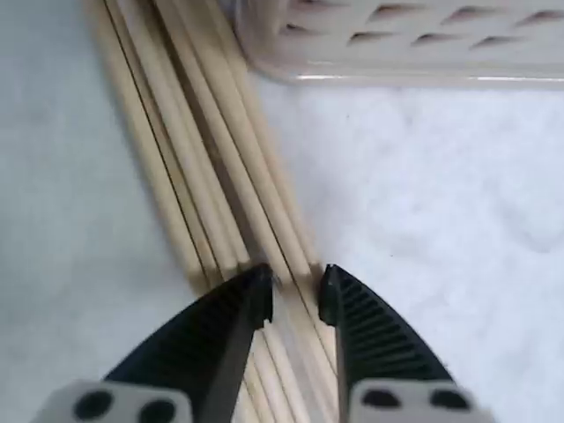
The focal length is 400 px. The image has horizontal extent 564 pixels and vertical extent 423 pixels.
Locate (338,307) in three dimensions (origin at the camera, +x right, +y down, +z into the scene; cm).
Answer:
(1.3, 2.6, 10.9)

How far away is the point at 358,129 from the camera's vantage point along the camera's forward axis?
136 mm

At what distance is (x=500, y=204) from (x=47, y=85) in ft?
0.509

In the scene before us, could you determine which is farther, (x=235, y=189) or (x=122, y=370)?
(x=235, y=189)

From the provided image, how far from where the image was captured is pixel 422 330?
0.147 metres

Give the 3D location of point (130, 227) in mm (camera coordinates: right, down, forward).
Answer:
(-52, 5, 130)

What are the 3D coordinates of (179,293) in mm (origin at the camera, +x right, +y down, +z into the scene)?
(-37, 28, 133)

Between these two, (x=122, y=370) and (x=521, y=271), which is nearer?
(x=122, y=370)

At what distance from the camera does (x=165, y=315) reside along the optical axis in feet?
0.439

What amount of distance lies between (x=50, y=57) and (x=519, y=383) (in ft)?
0.656

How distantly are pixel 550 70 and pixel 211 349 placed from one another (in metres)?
0.140

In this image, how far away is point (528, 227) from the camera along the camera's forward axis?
0.145 meters

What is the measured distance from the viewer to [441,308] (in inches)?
5.77

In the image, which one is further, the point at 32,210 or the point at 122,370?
the point at 32,210

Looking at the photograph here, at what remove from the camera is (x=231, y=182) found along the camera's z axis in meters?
0.130

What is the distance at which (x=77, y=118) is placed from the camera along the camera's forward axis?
0.124 meters

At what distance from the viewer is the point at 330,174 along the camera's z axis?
137 millimetres

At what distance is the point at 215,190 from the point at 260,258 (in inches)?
1.07

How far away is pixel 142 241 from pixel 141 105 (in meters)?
0.043

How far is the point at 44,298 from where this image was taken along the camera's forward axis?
0.425ft

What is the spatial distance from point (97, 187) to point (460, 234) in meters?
0.125
